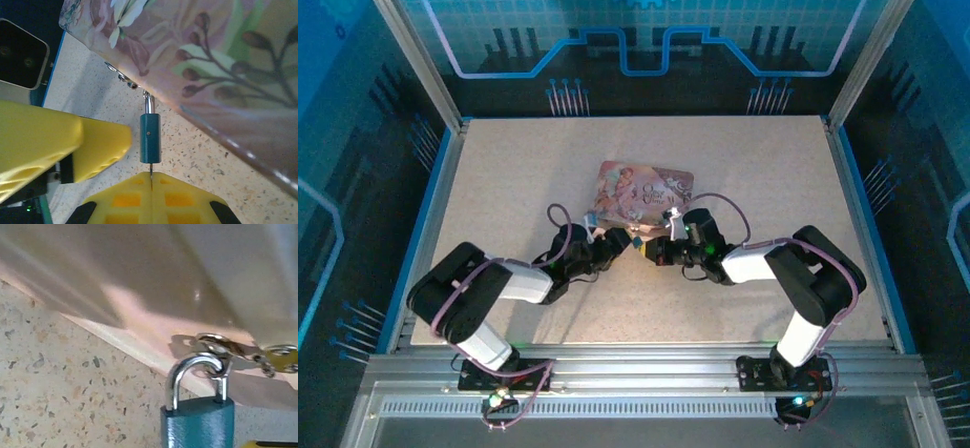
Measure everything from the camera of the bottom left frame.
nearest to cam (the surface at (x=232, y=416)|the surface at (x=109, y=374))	the surface at (x=232, y=416)
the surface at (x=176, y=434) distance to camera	10.6 cm
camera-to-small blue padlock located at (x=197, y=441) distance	10.7 cm
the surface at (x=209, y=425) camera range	10.8 cm
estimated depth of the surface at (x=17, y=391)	11.8 cm
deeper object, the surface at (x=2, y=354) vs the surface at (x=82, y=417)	the surface at (x=82, y=417)
